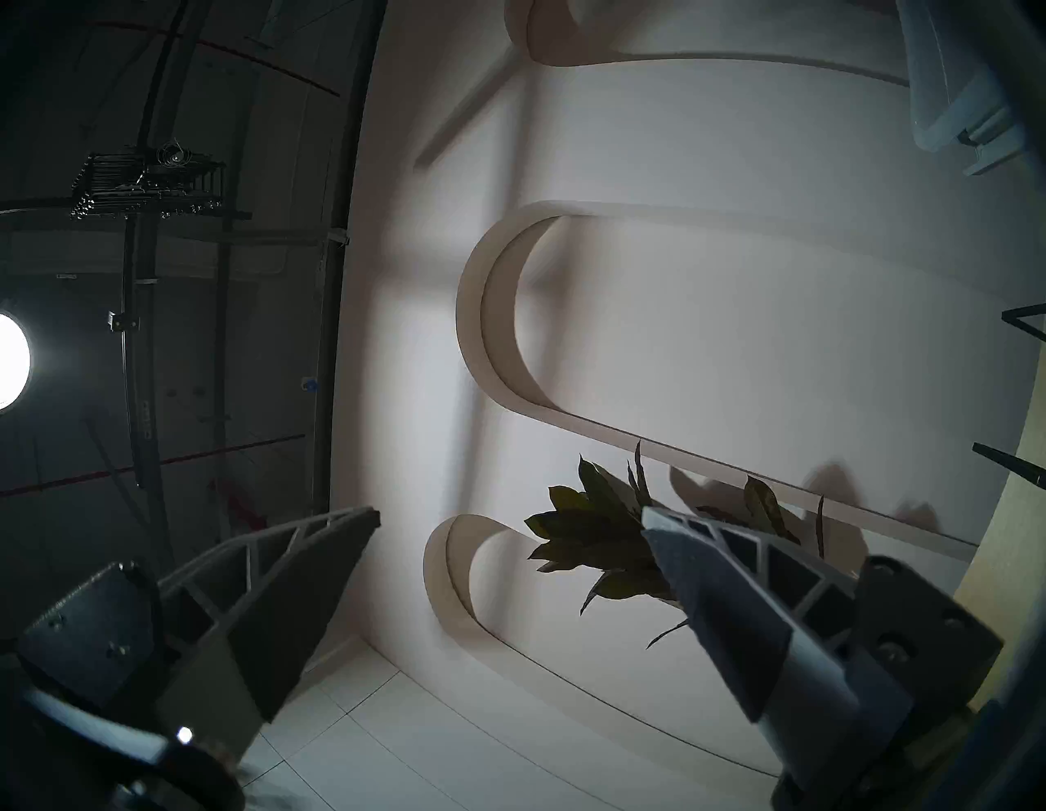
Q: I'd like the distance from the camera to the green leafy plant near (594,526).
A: 114 centimeters
